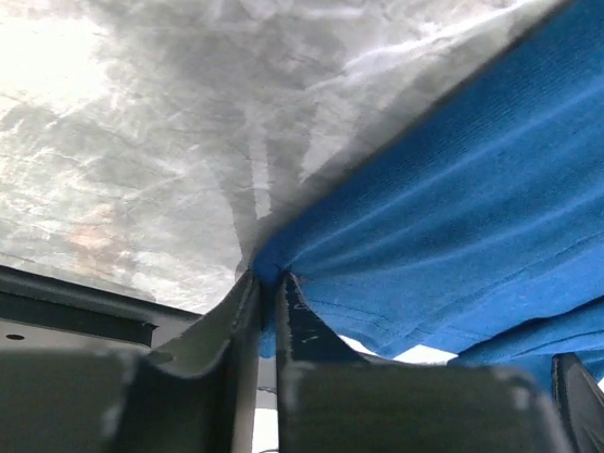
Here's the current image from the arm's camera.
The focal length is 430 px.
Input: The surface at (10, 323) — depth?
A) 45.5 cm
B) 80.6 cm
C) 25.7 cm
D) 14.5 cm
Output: D
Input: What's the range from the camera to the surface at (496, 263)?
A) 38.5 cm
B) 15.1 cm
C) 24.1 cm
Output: B
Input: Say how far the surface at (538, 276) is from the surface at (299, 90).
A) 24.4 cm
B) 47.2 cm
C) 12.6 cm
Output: C
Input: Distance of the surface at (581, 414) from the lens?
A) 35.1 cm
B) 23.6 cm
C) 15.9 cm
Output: B
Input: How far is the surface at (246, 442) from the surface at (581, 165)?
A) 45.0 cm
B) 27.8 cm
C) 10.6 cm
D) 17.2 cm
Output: C
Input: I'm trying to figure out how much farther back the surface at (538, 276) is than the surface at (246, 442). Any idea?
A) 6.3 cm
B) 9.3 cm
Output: A
